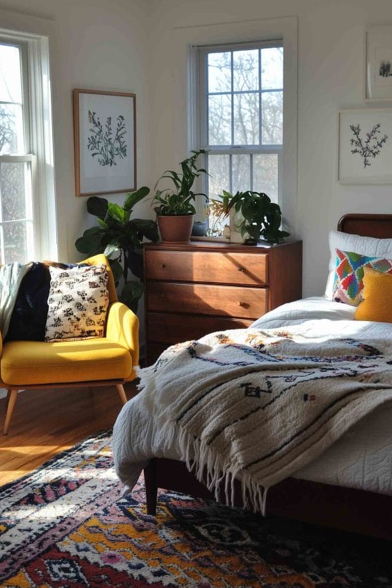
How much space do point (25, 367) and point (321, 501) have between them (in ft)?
5.93

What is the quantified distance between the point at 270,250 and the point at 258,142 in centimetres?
98

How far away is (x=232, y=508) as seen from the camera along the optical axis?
311 centimetres

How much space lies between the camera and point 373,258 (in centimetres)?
432

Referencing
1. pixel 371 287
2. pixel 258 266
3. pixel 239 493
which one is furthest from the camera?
pixel 258 266

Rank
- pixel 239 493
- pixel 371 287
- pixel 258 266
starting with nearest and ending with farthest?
pixel 239 493 → pixel 371 287 → pixel 258 266

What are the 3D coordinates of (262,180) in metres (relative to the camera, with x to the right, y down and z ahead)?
(0.46, -0.79, 5.27)

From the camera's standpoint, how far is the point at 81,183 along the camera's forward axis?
16.1ft

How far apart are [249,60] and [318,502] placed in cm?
346

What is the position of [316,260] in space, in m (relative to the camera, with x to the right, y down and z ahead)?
(0.80, -0.22, 5.07)

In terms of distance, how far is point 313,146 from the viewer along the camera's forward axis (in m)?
4.97

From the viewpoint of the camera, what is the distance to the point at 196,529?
2916 mm

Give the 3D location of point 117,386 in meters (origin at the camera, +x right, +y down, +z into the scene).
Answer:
(-0.42, 0.50, 4.05)

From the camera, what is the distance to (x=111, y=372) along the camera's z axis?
3.91 m

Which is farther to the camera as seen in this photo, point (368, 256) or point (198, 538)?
point (368, 256)

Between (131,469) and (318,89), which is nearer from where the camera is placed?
(131,469)

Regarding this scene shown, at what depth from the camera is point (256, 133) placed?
17.1 feet

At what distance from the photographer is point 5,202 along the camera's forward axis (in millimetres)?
4529

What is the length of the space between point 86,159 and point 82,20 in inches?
35.0

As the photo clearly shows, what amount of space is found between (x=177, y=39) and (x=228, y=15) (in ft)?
1.39

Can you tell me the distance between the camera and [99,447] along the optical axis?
3743 millimetres

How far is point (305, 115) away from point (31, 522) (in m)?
3.19

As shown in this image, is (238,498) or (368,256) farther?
(368,256)
